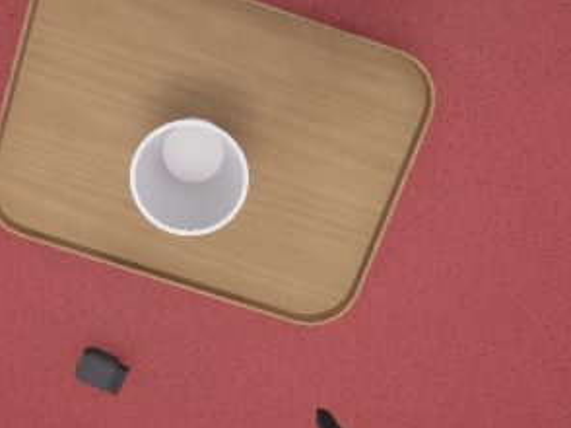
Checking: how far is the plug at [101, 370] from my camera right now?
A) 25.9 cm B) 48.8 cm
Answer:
B) 48.8 cm
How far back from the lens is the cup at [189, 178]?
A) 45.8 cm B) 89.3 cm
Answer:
A) 45.8 cm
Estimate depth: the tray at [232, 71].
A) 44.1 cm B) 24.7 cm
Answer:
A) 44.1 cm
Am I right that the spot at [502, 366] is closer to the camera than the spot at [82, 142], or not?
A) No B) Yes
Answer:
A) No
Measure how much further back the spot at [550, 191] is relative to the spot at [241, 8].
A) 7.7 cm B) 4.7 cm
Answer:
A) 7.7 cm
